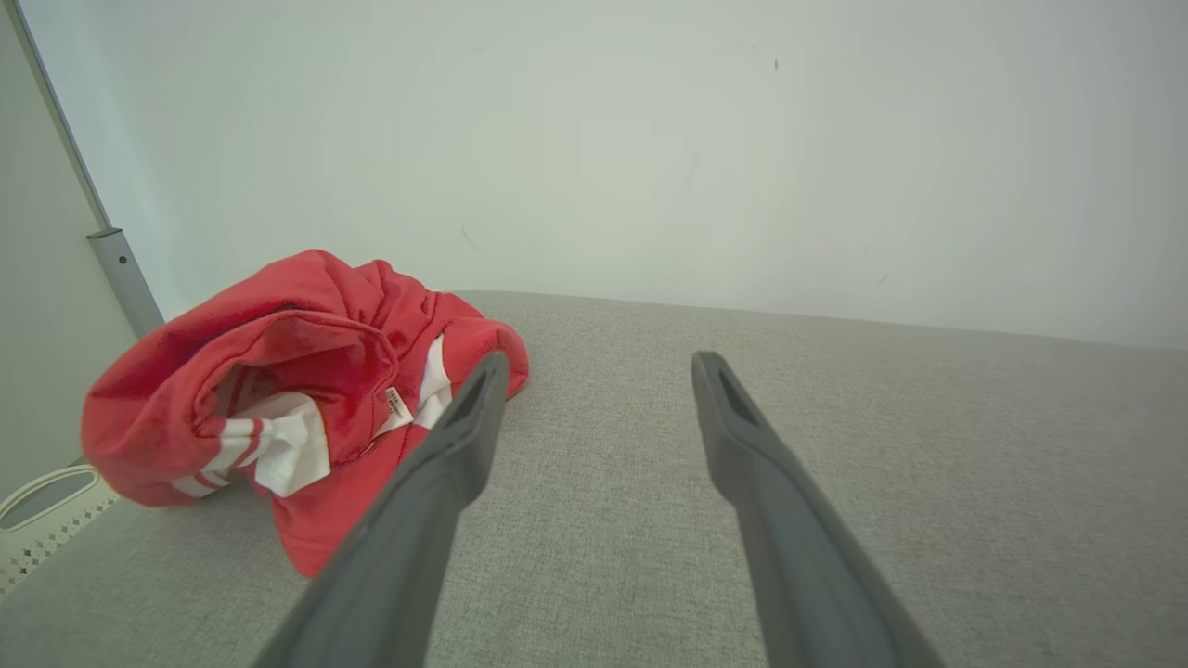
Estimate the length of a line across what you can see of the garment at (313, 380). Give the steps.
Actual span: about 19.3 cm
Opposite edges: (172, 506), (421, 285)
Span in the image = sqrt((421 - 172)^2 + (506 - 285)^2) = 333 px
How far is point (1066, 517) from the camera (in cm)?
22.6
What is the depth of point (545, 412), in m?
0.307
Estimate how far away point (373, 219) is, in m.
0.670
